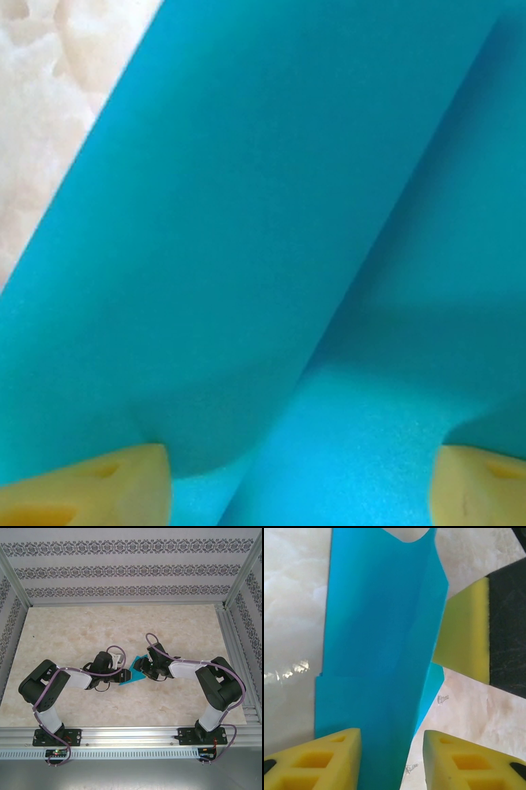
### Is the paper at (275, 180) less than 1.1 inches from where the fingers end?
no

